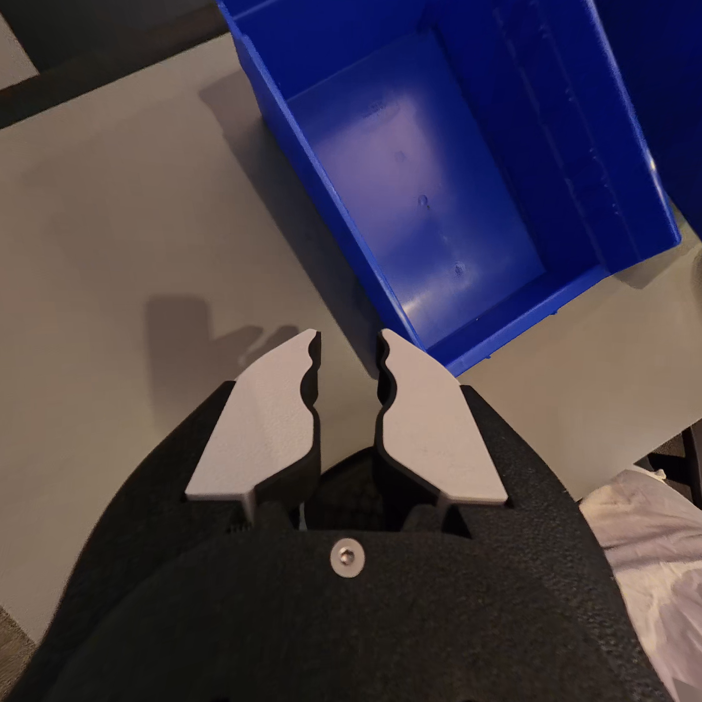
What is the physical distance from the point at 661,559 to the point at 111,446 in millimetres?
596

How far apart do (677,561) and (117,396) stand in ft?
2.010

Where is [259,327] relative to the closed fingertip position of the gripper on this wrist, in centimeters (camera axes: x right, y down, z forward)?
(-8.4, -1.4, 12.9)

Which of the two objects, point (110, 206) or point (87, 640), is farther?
point (110, 206)

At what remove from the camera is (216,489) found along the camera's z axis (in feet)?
0.207

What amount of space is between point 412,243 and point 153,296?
24.2 centimetres

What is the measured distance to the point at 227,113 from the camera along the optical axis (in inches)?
9.96

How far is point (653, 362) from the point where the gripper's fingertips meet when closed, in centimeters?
41.1

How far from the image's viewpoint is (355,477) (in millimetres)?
283

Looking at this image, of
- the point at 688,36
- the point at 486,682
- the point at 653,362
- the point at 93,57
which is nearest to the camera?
the point at 486,682

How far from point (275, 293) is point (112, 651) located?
10.01 inches

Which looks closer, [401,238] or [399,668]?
[399,668]

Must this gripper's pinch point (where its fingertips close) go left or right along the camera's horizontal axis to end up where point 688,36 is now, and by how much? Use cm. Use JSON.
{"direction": "right", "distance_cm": 23.3}

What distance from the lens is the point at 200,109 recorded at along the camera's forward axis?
24.9 centimetres

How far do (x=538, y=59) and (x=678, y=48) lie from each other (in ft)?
0.301

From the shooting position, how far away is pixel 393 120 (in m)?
0.275

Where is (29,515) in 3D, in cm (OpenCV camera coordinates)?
(-27.9, 14.3, 25.5)

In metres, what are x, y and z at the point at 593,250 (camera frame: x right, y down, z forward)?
(0.221, -0.091, 0.268)

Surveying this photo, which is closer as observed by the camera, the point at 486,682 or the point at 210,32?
the point at 486,682

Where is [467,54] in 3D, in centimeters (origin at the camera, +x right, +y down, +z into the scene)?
(10.5, -26.7, 26.5)

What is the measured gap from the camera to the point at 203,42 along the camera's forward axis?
9.66 inches

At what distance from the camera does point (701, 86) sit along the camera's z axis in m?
0.213

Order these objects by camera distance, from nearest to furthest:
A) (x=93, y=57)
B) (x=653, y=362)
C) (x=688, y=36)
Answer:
(x=688, y=36) → (x=93, y=57) → (x=653, y=362)

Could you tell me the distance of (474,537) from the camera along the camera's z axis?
2.21 inches

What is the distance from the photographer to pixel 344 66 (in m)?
0.263

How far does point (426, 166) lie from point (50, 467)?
43.6 cm

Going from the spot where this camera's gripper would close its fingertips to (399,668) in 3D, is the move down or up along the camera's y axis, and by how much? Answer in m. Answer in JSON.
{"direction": "down", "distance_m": 0.049}
